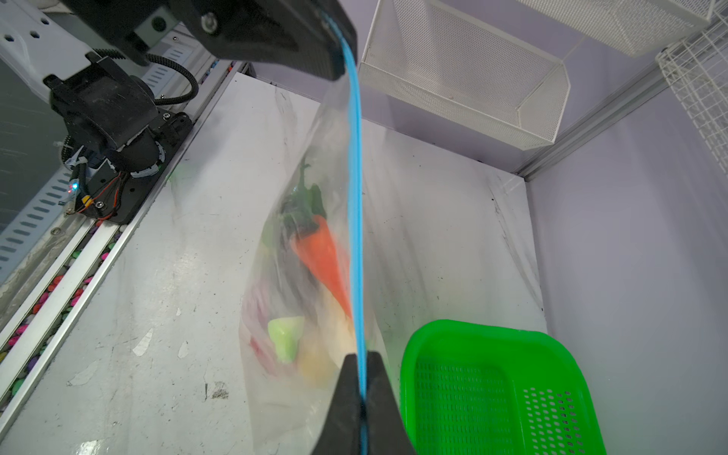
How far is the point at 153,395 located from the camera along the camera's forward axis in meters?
0.300

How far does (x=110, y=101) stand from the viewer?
0.291 meters

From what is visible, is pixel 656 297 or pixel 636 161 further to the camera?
pixel 636 161

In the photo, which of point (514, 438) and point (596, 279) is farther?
point (596, 279)

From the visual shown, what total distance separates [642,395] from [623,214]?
0.260 meters

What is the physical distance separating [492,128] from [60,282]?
2.085 feet

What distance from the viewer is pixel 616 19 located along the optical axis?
278 mm

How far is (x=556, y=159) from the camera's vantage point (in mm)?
597

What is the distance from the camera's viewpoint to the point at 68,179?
0.369m

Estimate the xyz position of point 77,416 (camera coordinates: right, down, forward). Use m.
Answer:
(-0.306, 0.200, 0.277)

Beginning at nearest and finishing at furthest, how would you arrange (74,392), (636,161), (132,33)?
(132,33) → (74,392) → (636,161)

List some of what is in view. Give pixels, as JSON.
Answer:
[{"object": "zipper", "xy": [356, 197]}]

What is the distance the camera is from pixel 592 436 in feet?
1.040

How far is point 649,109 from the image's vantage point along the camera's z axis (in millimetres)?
450

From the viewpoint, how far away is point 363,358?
3.27 inches

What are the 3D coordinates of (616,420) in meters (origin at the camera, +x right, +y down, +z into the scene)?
(0.373, 0.272, 0.370)

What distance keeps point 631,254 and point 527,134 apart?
0.252 m

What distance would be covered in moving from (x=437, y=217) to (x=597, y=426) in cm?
34.7
